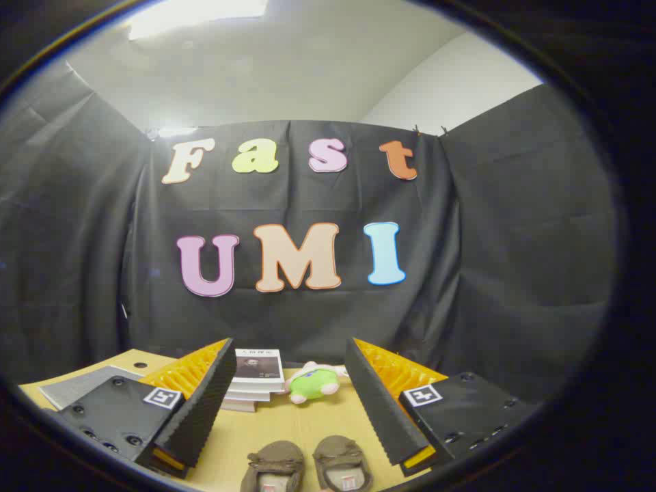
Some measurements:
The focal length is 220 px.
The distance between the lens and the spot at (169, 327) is 76.9 cm.
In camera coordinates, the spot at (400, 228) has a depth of 100.5 cm.
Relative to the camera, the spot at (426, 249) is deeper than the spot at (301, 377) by 46.7 cm.
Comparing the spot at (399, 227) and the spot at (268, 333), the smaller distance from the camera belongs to the spot at (268, 333).
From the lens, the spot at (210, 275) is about 87.8 cm away.
